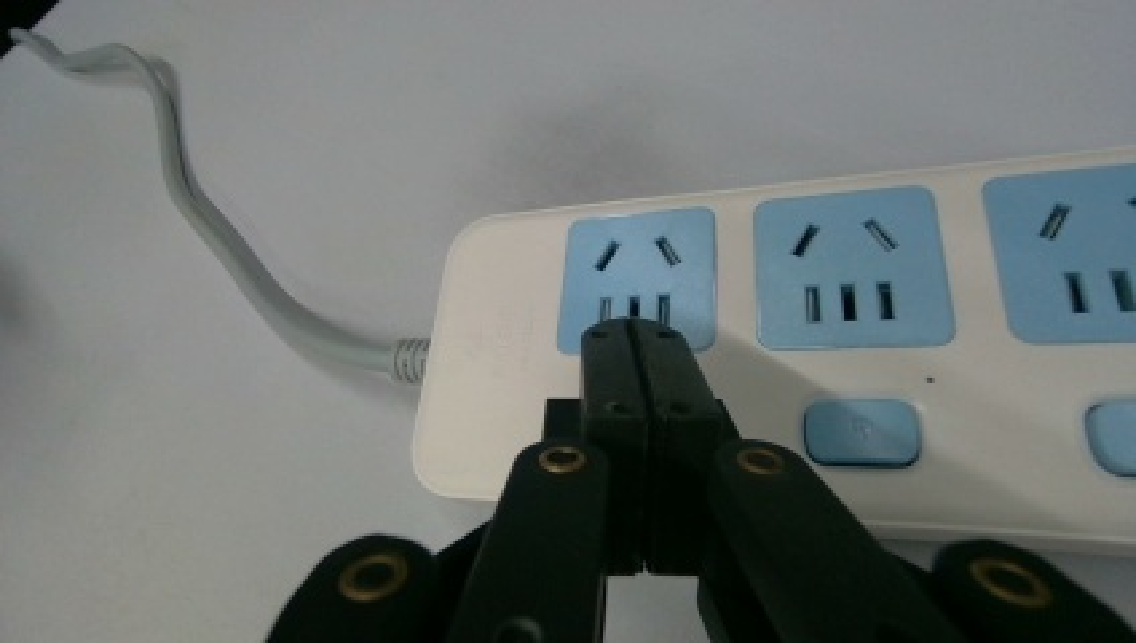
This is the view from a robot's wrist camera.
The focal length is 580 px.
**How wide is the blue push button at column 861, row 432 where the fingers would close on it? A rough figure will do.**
1 centimeter

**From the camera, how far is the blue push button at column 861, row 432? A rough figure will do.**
10 centimeters

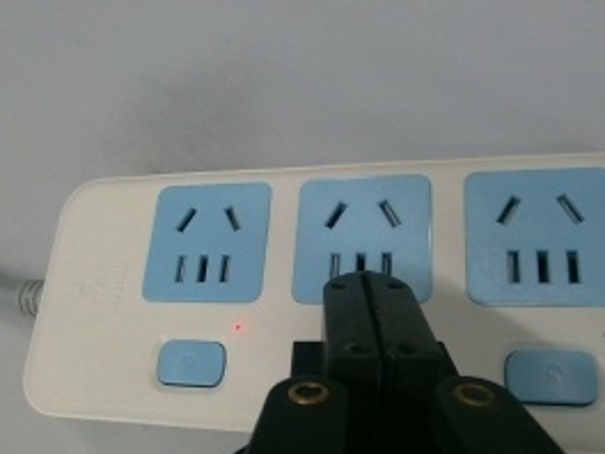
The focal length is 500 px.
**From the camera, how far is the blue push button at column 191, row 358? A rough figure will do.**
12 centimeters

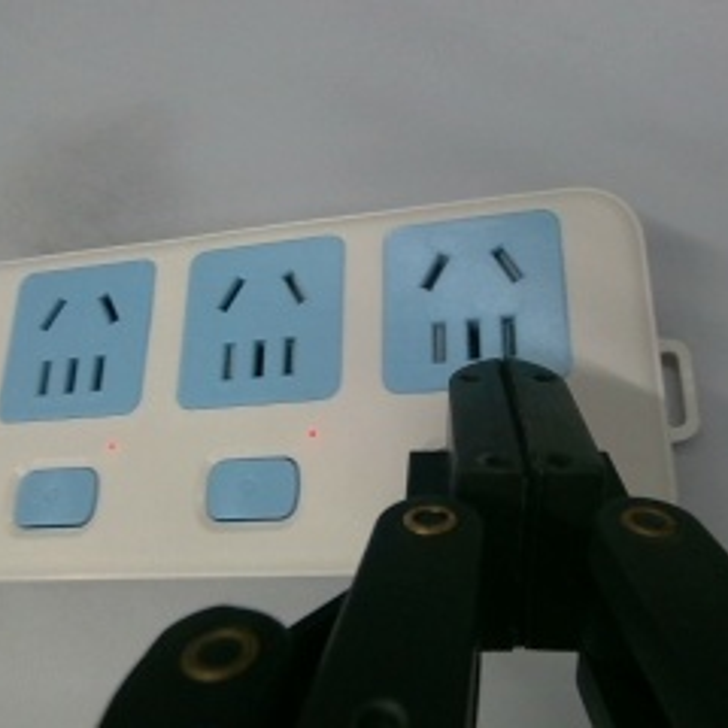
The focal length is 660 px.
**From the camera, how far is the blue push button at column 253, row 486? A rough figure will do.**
12 centimeters

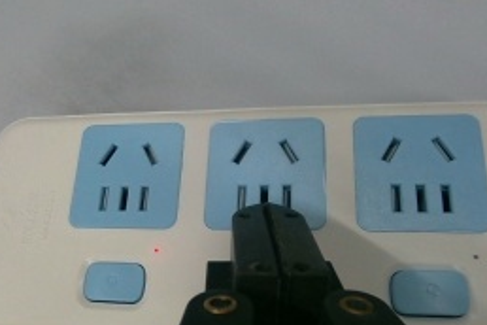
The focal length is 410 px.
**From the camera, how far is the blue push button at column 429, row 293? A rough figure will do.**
10 centimeters

